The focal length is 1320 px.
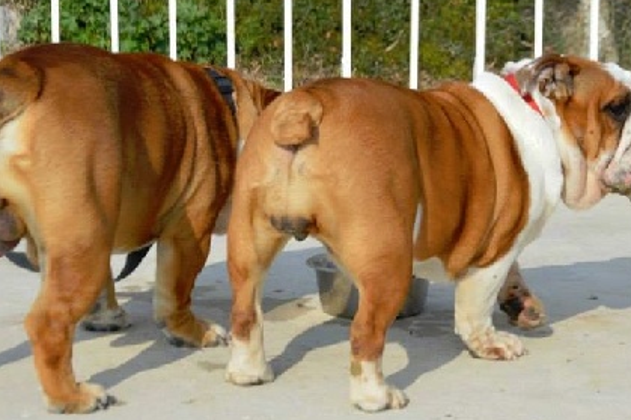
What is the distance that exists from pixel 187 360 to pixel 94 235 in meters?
0.79

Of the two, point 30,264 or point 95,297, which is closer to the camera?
point 95,297

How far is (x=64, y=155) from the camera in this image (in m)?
3.51

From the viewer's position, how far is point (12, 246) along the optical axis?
12.4ft

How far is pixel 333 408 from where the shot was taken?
3703 millimetres

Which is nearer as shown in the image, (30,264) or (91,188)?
(91,188)

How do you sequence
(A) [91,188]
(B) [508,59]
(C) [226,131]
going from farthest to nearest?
(B) [508,59] → (C) [226,131] → (A) [91,188]

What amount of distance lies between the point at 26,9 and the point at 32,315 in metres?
7.82

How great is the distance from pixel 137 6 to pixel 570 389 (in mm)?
7548

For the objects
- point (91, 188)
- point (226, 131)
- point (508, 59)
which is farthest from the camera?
point (508, 59)

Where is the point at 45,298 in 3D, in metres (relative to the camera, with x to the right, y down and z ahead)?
(-0.72, 0.24, 3.55)

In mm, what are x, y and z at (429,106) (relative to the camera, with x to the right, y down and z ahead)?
(349, -317, 3999)

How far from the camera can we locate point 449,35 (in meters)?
11.1

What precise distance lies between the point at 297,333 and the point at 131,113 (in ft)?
3.69

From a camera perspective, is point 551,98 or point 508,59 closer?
point 551,98

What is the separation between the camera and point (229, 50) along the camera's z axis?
724 centimetres

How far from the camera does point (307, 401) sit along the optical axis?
3.77 m

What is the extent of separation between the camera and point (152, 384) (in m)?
3.93

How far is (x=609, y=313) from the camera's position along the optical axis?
15.6 feet

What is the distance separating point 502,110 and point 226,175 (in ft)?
2.96

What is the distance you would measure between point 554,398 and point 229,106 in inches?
54.6

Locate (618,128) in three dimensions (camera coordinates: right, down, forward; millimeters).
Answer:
(975, -262, 4207)

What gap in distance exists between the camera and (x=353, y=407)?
146 inches
